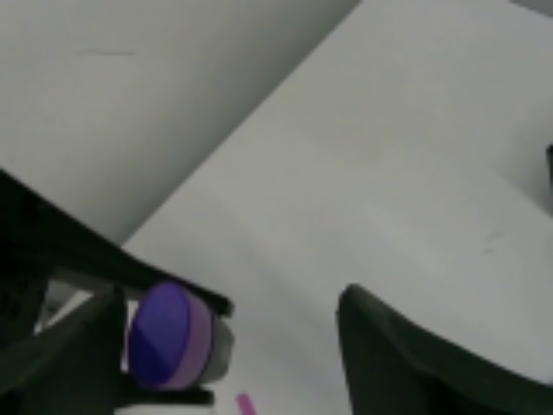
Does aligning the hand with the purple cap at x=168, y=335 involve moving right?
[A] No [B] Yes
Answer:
[A]
